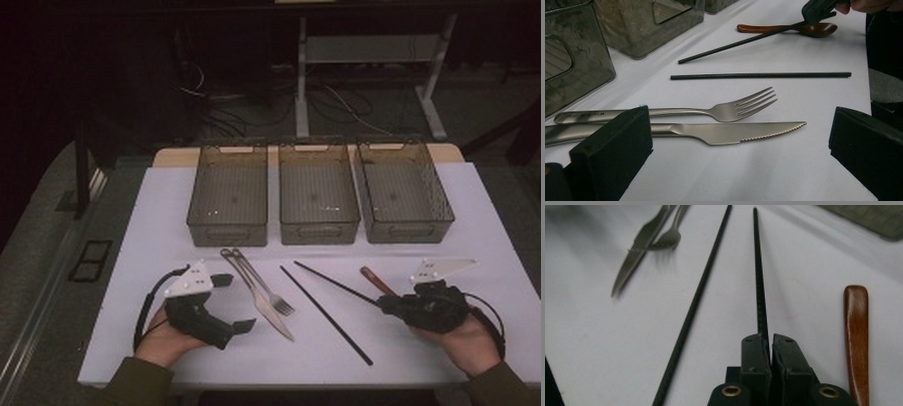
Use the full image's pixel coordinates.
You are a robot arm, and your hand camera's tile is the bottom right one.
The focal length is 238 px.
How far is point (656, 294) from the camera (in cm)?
20.2
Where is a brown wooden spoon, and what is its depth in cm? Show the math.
Position in the image: (856, 336)
Endpoints: (847, 350), (868, 350)
Span in the image = 868 - 847 = 21 px
Actual span ≈ 1.2 cm
Depth = focal length × actual span / span in the image = 238 × 1.2 / 21 = 13.6 cm
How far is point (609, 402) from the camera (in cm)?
16.0
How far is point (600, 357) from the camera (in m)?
0.18
